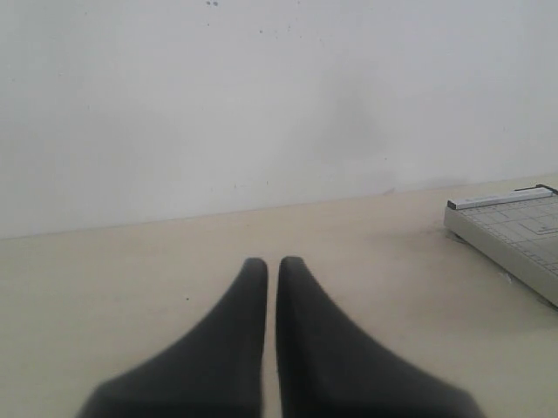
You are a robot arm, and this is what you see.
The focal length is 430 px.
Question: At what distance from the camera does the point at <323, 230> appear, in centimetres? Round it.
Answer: Roughly 64cm.

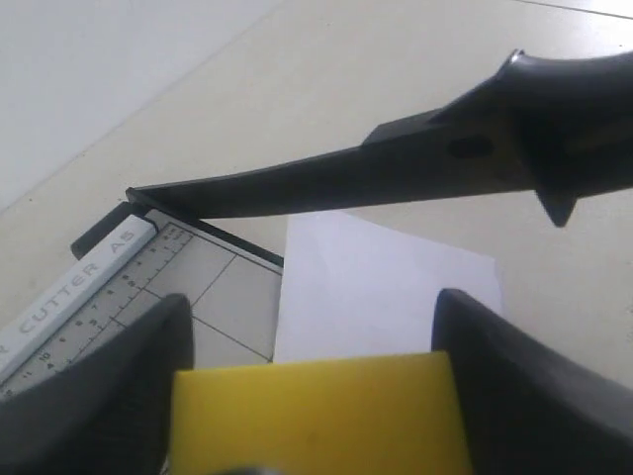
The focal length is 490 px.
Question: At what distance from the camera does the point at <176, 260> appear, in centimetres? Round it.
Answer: Roughly 27cm.

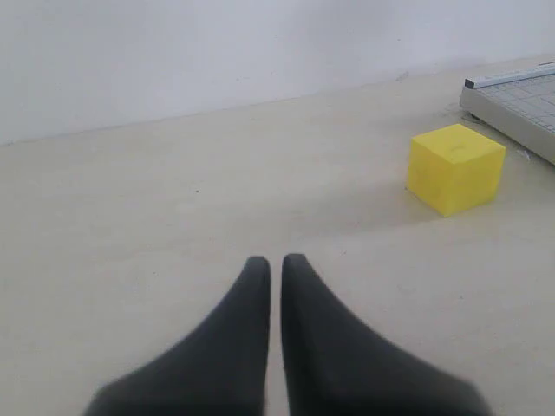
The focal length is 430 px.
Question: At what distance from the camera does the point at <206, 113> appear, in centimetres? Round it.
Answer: Roughly 65cm.

